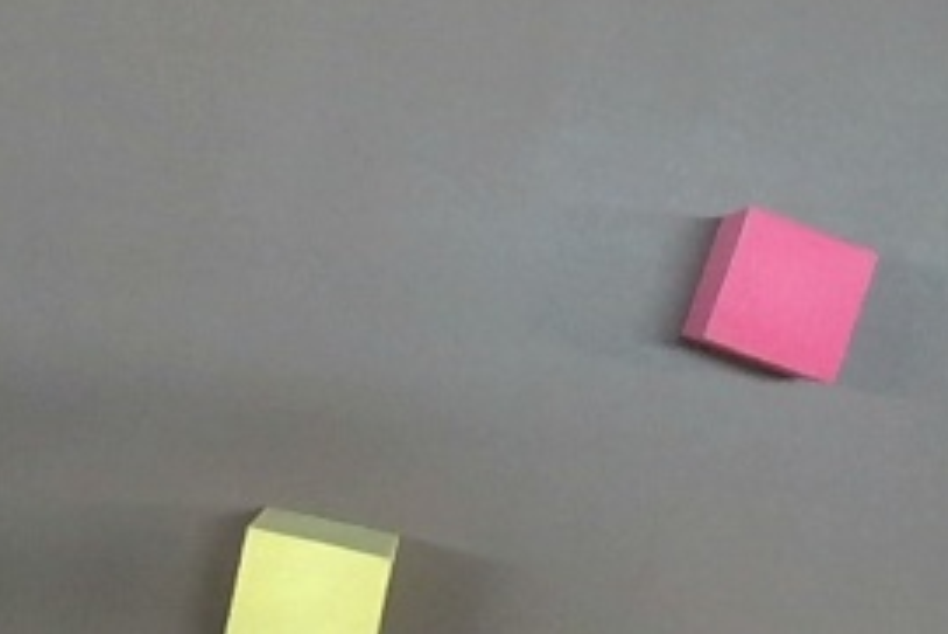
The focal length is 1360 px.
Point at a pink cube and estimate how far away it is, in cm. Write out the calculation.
Location: (785, 285)
Endpoints: (757, 361), (805, 225)
Size in pixels = sqrt((805 - 757)**2 + (361 - 225)**2) = 144 px
Real size ~ 6.0 cm
Depth = focal length * real size / size in pixels = 1360 * 6.0 / 144 = 56.7 cm
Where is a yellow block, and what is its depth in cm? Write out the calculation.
Location: (309, 576)
Endpoints: (235, 583), (379, 613)
Size in pixels = sqrt((379 - 235)**2 + (613 - 583)**2) = 147 px
Real size ~ 6.2 cm
Depth = focal length * real size / size in pixels = 1360 * 6.2 / 147 = 57.4 cm
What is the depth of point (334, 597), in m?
0.572
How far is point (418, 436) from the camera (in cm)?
63.1
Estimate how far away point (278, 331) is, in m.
0.628
